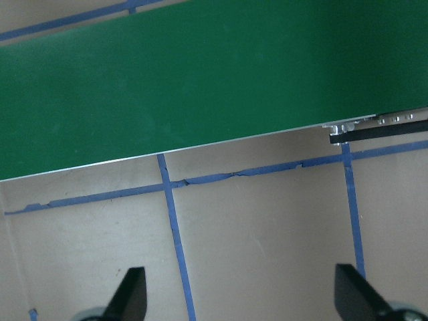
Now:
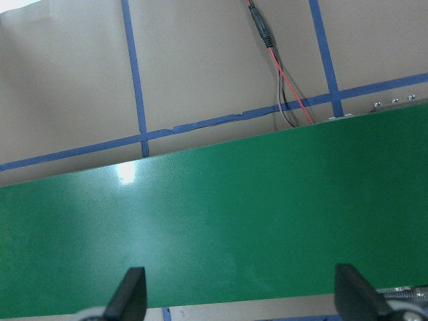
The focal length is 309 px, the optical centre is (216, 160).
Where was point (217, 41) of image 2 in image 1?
out of view
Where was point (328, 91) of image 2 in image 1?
hidden
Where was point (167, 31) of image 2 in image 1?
out of view
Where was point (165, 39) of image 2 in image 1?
out of view
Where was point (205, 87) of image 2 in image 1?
hidden
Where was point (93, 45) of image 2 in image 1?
out of view
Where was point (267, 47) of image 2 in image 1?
out of view
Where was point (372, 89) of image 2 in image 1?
hidden
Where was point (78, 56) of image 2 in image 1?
out of view
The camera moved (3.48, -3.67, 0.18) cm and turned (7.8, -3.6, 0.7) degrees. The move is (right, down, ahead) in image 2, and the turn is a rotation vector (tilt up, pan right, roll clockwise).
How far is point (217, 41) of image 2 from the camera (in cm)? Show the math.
Same point in image 1: out of view, so can't triangulate
Depth by eye ≈ 39.2 cm
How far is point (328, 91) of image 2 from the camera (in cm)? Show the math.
Same point in image 1: hidden, so can't triangulate
Depth by eye ≈ 35.5 cm
